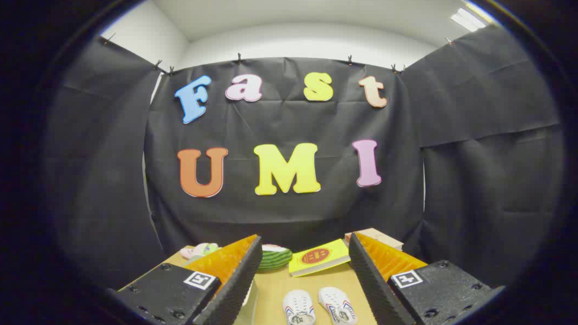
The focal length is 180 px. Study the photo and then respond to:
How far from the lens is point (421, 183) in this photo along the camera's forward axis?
3.104 feet

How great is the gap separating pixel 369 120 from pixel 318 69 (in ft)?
1.75

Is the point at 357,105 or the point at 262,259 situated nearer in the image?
the point at 262,259

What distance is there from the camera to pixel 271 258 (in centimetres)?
61.6

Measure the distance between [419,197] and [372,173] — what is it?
446mm

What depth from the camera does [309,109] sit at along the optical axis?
100.1 centimetres

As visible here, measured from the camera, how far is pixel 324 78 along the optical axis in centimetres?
103.1

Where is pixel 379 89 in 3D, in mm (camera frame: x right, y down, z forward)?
(640, -618, 1039)

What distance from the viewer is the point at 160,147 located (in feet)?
2.97

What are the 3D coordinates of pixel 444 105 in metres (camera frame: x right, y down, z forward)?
(1.042, -0.459, 0.761)

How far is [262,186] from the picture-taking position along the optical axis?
3.098 feet

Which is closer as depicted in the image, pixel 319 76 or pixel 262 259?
pixel 262 259

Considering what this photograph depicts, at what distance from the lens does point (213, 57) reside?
1.07m

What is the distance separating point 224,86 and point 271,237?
1.11 m

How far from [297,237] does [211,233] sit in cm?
50.9

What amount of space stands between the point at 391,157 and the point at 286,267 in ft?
3.13

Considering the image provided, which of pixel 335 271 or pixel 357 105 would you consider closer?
pixel 335 271

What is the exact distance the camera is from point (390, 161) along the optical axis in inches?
38.20

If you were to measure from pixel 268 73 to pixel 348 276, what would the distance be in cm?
139.4

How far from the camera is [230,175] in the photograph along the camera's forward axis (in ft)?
3.09

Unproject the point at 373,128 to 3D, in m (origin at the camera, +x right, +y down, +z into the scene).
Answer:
(0.529, -0.246, 0.991)
